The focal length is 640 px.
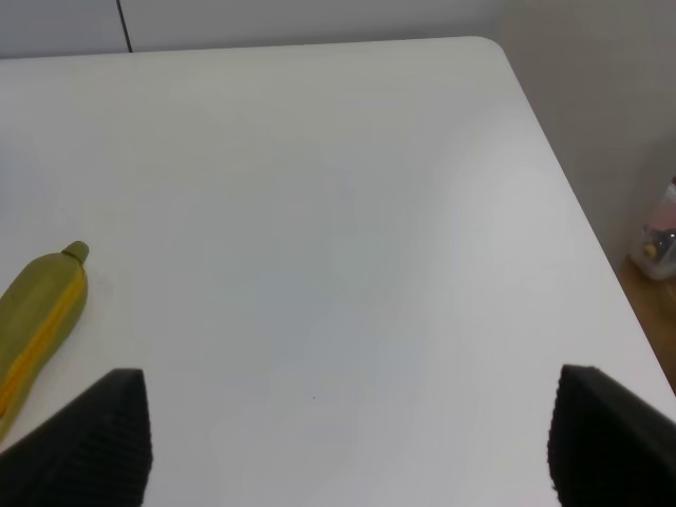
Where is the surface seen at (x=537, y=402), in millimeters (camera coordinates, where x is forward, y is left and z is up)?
(428, -130, -98)

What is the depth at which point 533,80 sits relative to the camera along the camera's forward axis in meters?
0.84

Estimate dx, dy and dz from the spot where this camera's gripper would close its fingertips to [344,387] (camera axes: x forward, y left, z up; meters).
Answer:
(0.312, -0.001, -0.059)

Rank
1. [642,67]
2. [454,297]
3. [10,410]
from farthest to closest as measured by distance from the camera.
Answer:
[642,67], [454,297], [10,410]

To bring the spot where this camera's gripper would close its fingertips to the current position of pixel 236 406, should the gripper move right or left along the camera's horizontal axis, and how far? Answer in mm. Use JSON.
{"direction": "left", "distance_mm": 71}

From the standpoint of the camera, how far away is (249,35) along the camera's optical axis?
2.253 ft

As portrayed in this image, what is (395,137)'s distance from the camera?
60.5cm

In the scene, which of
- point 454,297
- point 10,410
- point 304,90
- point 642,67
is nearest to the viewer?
point 10,410

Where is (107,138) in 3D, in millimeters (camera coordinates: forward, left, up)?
(594, 213, 106)

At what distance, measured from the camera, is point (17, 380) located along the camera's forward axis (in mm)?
406

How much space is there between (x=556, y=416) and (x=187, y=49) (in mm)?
653

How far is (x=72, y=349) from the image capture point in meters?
0.45

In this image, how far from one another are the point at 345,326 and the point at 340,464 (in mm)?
101

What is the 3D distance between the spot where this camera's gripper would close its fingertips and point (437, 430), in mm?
311

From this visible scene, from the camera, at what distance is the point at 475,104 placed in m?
0.64

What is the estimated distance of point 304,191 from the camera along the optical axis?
0.56 meters

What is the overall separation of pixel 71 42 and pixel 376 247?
15.71 inches

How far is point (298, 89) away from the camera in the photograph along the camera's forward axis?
2.136 feet

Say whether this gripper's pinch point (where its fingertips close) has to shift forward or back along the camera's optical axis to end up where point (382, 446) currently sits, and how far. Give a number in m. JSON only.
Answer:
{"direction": "forward", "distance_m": 0.285}

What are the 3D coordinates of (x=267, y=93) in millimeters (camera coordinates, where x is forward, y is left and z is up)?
(645, 72, 161)

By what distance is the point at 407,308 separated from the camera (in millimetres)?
475

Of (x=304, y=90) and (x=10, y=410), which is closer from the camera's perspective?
(x=10, y=410)

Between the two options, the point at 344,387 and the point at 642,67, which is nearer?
the point at 344,387

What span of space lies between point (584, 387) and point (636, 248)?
1343 millimetres

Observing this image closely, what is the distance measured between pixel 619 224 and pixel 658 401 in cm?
75.7

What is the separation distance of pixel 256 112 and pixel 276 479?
36.3cm

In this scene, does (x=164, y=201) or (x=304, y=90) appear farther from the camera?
(x=304, y=90)
